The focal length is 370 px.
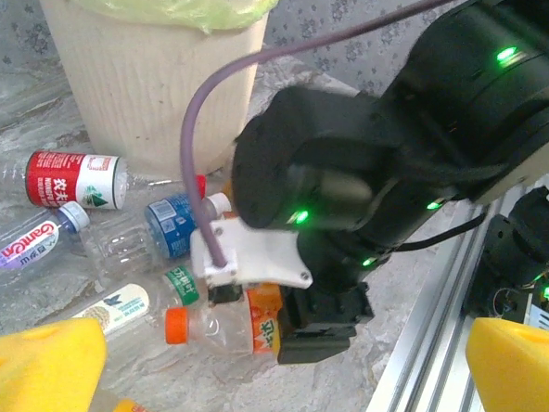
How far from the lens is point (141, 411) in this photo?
28.0 centimetres

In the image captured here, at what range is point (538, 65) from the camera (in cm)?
14.4

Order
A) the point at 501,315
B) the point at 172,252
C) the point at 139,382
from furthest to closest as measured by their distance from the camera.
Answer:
1. the point at 501,315
2. the point at 172,252
3. the point at 139,382

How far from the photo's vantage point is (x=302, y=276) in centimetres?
24.8

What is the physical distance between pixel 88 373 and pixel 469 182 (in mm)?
165

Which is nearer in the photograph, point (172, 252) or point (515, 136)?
point (515, 136)

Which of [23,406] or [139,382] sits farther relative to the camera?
[139,382]

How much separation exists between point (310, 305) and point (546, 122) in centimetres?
16.4

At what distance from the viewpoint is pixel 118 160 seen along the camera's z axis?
0.42 m

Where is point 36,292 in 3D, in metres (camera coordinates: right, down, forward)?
(-0.242, 0.088, 0.370)

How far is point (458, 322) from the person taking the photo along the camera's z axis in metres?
0.43

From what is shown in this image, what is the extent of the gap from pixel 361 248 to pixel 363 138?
0.293 feet

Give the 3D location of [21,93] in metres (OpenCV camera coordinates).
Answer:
(-0.386, -0.172, 0.553)

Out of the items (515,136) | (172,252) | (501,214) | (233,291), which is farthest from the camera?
(501,214)

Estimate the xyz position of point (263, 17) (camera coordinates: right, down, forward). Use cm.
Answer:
(-1.1, -19.8, 37.8)

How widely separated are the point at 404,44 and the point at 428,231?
399 millimetres

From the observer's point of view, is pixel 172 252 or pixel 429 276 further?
pixel 429 276

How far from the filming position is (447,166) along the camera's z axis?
6.62 inches

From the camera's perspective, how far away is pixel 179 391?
1.104ft

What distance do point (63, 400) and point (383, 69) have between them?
31.46 inches

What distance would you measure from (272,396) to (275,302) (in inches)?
4.25

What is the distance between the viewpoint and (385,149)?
16.3cm

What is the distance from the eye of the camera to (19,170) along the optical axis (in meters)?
0.39
